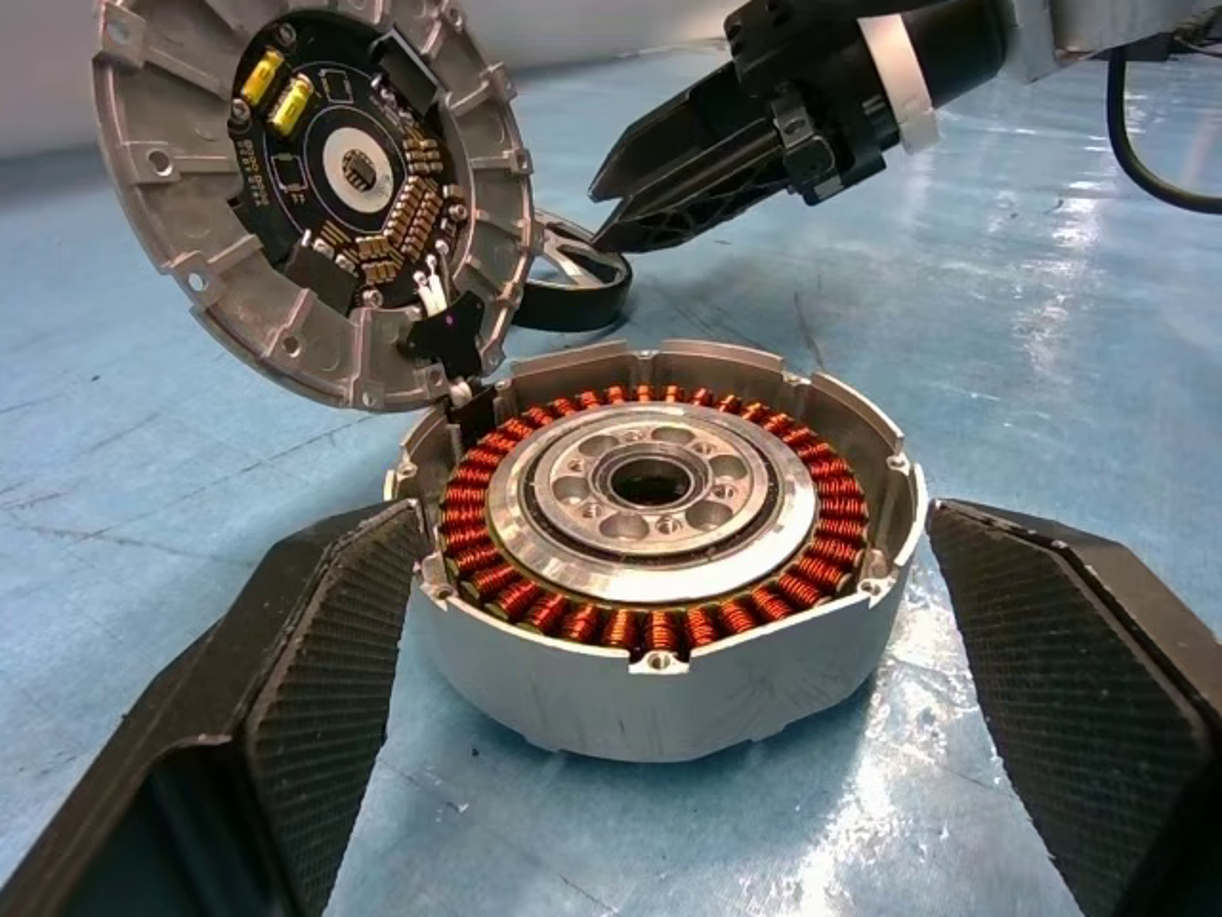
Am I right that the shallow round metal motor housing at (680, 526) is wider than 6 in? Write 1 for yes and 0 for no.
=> 0
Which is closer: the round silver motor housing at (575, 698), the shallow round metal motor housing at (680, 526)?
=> The round silver motor housing is the nearer one.
